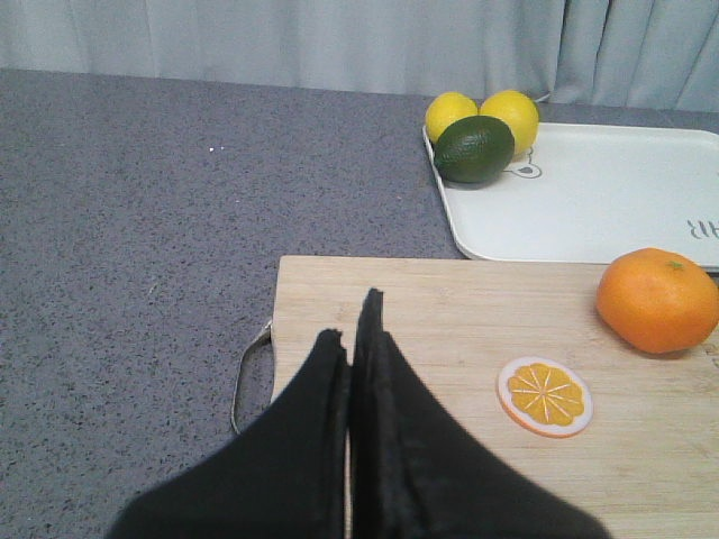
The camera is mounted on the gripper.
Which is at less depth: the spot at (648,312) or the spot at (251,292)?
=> The spot at (648,312)
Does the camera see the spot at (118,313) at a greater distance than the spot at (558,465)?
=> Yep
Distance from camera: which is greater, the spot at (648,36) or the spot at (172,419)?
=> The spot at (648,36)
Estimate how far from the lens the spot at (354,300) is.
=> 0.396 m
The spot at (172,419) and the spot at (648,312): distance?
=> 0.303 m
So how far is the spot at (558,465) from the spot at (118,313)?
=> 0.302 m
